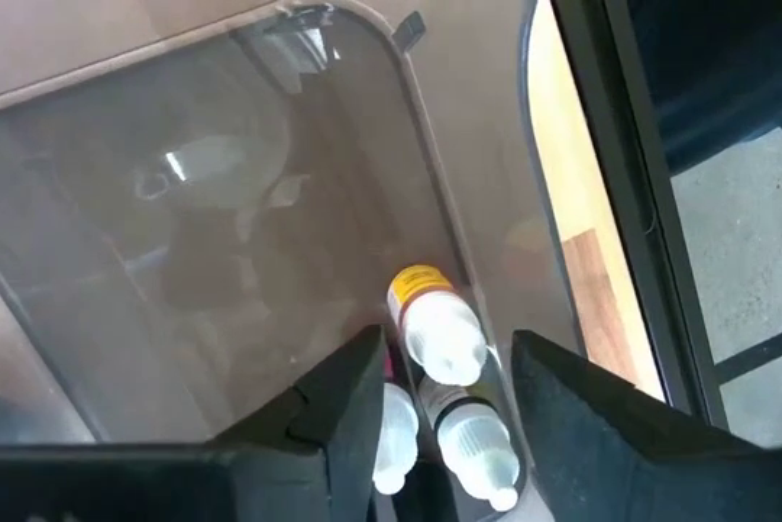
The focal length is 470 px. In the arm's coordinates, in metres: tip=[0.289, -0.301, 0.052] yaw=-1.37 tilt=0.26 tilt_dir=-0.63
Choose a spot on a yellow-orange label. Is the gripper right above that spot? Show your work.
Yellow-orange label: pixel (420, 277)
Where the gripper would land: (450, 347)
Gap right in the image ~ -0.002 m
Gap up in the image ~ 0.012 m
Image right, in the arm's axes = (cos(yaw), sin(yaw)) = (cos(-1.37), sin(-1.37)) = (0.199, -0.980)
Image up, in the arm's axes = (-sin(yaw), cos(yaw)) = (0.980, 0.199)
Move = gap right * image right + gap up * image up = -0.002 * (0.199, -0.980) + 0.012 * (0.980, 0.199) = (0.011, 0.004) m
Target = tip + move = (0.289, -0.301) + (0.011, 0.004) = (0.300, -0.297) m
Length of the move = sqrt(0.011**2 + 0.004**2) = 0.012 m
Lined up (within 0.02 m)? 0.012 < 0.02, so yes
